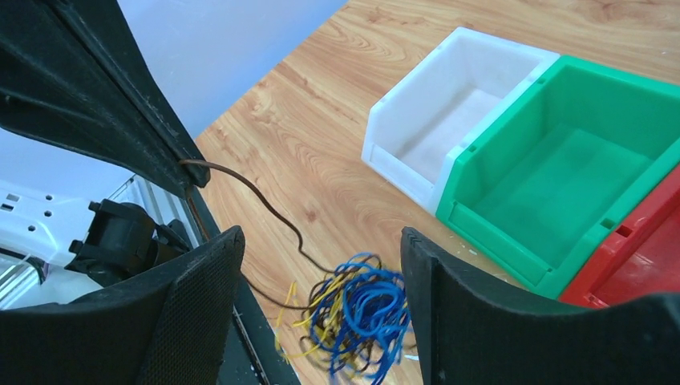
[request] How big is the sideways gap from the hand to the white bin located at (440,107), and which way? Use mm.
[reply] 135 right
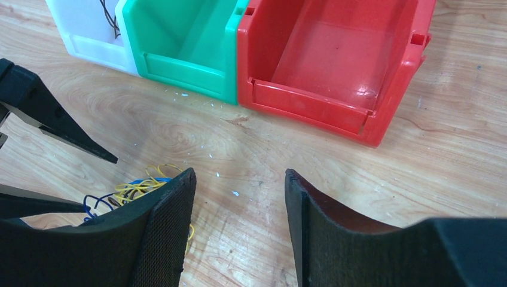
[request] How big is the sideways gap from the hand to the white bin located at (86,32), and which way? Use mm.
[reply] 198 left
